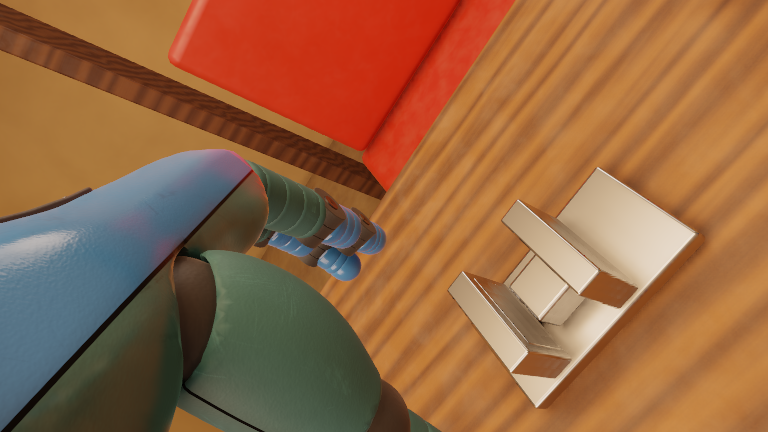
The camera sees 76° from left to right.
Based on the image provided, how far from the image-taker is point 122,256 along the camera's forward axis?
7.1cm

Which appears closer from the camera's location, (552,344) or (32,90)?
(552,344)

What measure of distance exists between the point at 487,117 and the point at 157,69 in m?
1.752

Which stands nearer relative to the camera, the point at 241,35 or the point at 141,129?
the point at 241,35

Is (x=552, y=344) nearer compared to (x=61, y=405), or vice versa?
(x=61, y=405)

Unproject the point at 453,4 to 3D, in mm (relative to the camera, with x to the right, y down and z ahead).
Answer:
(172, -524, 1224)

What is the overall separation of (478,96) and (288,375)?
2.124 feet

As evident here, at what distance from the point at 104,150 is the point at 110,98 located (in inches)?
9.20

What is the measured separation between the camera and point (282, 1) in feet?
3.463

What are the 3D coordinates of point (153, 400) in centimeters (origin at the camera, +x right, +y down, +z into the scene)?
(-3.1, 2.5, 6.7)

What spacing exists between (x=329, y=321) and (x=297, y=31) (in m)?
1.114

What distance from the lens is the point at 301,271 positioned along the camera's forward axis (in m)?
2.386

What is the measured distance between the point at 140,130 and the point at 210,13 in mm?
1275

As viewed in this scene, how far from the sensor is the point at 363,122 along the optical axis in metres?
1.306

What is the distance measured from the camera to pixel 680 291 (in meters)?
0.430

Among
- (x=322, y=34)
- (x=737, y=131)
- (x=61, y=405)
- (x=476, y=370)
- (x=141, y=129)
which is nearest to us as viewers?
(x=61, y=405)

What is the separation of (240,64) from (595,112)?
809 mm

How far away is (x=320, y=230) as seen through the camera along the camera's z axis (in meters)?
0.171

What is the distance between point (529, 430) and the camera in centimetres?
49.7

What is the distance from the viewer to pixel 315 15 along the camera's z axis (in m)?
1.100

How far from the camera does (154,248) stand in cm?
7.8

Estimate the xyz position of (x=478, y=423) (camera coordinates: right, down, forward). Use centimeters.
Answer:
(10.4, 22.8, 54.3)

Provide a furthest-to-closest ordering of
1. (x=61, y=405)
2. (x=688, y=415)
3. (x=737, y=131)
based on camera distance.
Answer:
(x=737, y=131) > (x=688, y=415) > (x=61, y=405)
